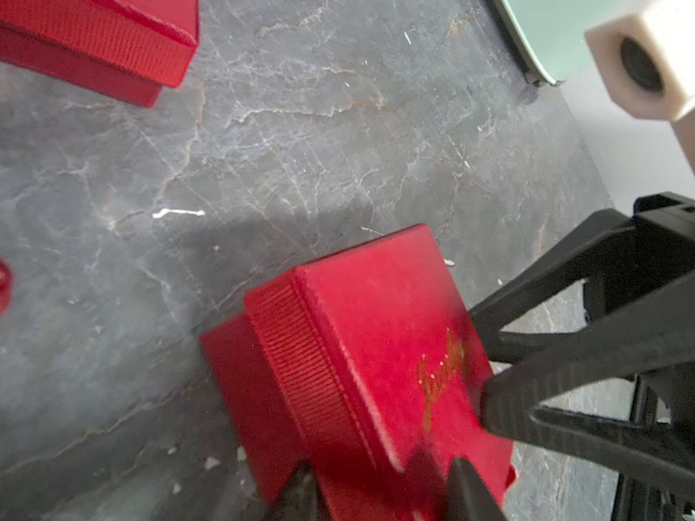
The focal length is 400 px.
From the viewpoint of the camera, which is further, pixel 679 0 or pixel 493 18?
pixel 493 18

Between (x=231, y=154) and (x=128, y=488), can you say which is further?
(x=231, y=154)

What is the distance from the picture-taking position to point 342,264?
100 mm

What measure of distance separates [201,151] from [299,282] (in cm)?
7.8

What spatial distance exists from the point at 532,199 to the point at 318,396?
0.959 feet

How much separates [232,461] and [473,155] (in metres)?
0.233

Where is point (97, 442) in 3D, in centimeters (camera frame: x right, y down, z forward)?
(-5.8, 4.0, 10.2)

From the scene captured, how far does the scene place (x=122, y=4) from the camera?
95 mm

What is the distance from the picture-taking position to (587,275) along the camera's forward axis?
15.0cm

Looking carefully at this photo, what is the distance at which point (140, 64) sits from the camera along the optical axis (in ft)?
0.362

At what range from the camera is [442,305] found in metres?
0.140

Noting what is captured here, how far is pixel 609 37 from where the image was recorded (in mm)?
106

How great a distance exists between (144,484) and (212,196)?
79 millimetres

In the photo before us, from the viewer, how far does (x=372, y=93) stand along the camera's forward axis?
216 millimetres

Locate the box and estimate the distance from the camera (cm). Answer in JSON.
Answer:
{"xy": [369, 347], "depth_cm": 9.4}

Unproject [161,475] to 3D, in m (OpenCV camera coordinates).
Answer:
(-0.046, 0.050, 0.108)

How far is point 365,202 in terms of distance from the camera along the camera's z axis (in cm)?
18.7
